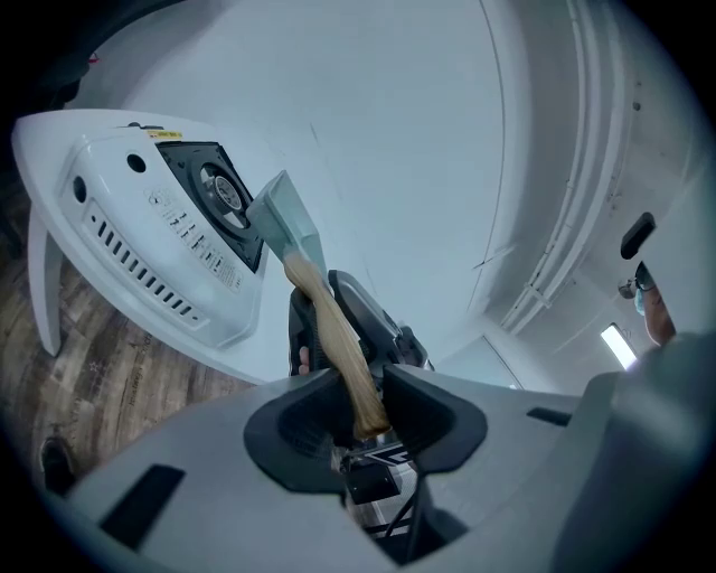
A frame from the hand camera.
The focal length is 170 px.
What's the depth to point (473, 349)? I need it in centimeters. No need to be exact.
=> 214 cm
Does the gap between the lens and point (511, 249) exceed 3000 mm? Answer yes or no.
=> no
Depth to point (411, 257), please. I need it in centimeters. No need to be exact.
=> 104 cm
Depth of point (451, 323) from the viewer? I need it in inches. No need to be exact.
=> 81 in
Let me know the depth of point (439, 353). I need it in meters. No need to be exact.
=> 2.31 m
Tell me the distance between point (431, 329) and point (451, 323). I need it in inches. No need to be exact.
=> 15 in
